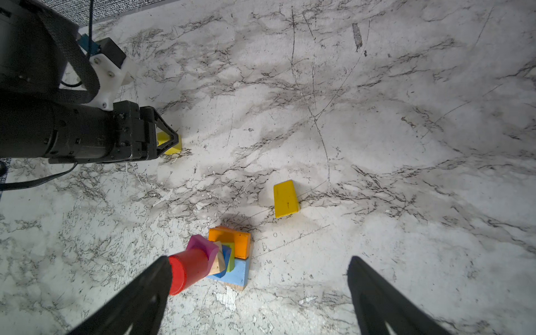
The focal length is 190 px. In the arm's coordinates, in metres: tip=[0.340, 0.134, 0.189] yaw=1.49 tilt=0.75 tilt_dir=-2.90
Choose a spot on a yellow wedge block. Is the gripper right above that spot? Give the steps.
Yellow wedge block: at (287, 205)
Spot straight below the gripper: (294, 230)
Error right in the image ≈ -0.004 m
Error up in the image ≈ 0.031 m
Image right, in the arm's axes = (cos(yaw), sin(yaw)) = (cos(1.49), sin(1.49)) = (0.081, 0.997)
Image up, in the arm's axes = (-sin(yaw), cos(yaw)) = (-0.997, 0.081)
Move = error right * image right + error up * image up = -0.004 * (0.081, 0.997) + 0.031 * (-0.997, 0.081) = (-0.031, -0.001) m
Target = tip + move = (0.340, 0.134) + (-0.031, -0.001) = (0.309, 0.133) m
Distance to move = sqrt((-0.031)^2 + (-0.001)^2) = 0.031 m
Lined up (within 0.02 m)? 0.031 >= 0.02, so no
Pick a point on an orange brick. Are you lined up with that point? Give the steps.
Orange brick: at (222, 234)
Spot straight below the gripper: (294, 230)
Error right in the image ≈ -0.095 m
Error up in the image ≈ -0.005 m
Image right, in the arm's axes = (cos(yaw), sin(yaw)) = (cos(1.49), sin(1.49)) = (0.081, 0.997)
Image up, in the arm's axes = (-sin(yaw), cos(yaw)) = (-0.997, 0.081)
Move = error right * image right + error up * image up = -0.095 * (0.081, 0.997) + (-0.005) * (-0.997, 0.081) = (-0.003, -0.095) m
Target = tip + move = (0.340, 0.134) + (-0.003, -0.095) = (0.337, 0.039) m
Distance to move = sqrt((-0.003)^2 + (-0.095)^2) = 0.095 m
Lined up (within 0.02 m)? 0.095 >= 0.02, so no
